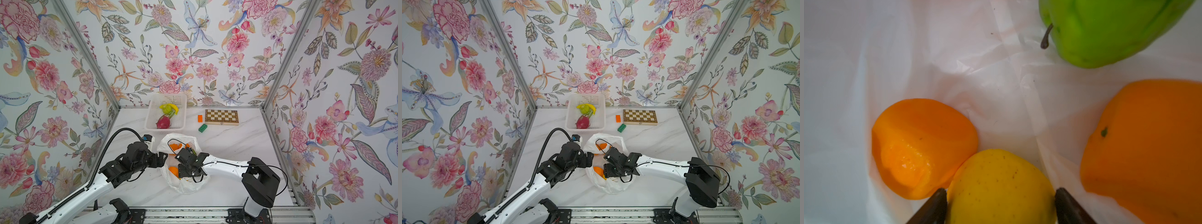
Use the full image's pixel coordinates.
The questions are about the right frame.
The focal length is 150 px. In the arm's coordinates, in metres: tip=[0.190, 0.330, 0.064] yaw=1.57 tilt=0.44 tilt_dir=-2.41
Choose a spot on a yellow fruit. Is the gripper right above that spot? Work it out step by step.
Yellow fruit: at (999, 207)
Going straight down, the gripper lands at: (997, 197)
Gap right in the picture ≈ 0.007 m
Gap up in the picture ≈ 0.009 m (measured parallel to the ground, though from here the point appears below the landing spot)
Picture right, in the arm's axes = (cos(yaw), sin(yaw)) = (cos(1.57), sin(1.57)) = (0.001, 1.000)
Picture up, in the arm's axes = (-sin(yaw), cos(yaw)) = (-1.000, 0.001)
Move = gap right · picture right + gap up · picture up = 0.007 · (0.001, 1.000) + 0.009 · (-1.000, 0.001) = (-0.009, 0.007) m
Goal = tip + move = (0.190, 0.330) + (-0.009, 0.007) = (0.181, 0.337) m
Length of the move = √((-0.009)² + 0.007²) = 0.011 m
Lined up (within 0.02 m)? 0.011 < 0.02, so yes
